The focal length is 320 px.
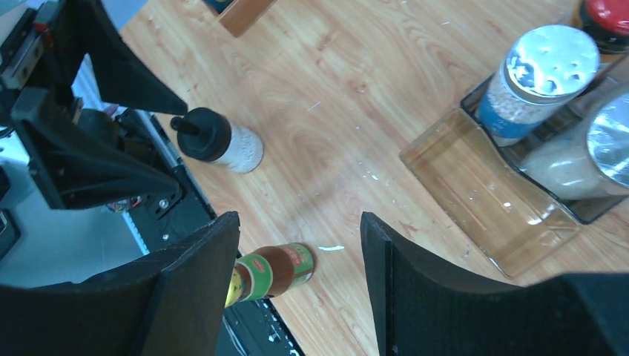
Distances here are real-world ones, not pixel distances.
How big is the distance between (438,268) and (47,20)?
26.6 centimetres

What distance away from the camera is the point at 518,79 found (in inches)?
9.23

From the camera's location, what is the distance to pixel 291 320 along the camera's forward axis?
41.6 cm

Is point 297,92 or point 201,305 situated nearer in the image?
point 201,305

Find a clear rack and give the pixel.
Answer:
(482, 194)

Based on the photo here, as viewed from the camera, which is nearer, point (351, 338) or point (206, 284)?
point (206, 284)

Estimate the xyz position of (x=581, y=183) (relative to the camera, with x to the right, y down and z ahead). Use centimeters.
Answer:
(26.1, 0.7, 30.6)

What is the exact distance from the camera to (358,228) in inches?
15.98

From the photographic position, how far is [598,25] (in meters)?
0.243

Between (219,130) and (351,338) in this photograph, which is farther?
(351,338)

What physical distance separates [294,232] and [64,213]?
1.449ft

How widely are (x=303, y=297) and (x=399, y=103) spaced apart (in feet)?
0.921

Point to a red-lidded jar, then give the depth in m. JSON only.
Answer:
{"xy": [608, 16], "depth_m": 0.236}

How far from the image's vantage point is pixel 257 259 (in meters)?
0.298

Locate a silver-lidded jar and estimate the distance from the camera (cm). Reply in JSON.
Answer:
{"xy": [593, 148], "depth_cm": 21.2}

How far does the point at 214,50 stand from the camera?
518 mm

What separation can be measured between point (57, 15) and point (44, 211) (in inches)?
20.75

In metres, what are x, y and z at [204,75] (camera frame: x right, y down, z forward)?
(-0.175, -0.164, 0.517)

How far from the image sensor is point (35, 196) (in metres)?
0.596

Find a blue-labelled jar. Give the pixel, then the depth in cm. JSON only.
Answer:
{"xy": [529, 89], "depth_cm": 23.2}

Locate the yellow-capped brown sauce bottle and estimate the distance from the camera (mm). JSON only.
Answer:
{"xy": [279, 271], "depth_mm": 310}

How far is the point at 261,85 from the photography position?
48.1cm
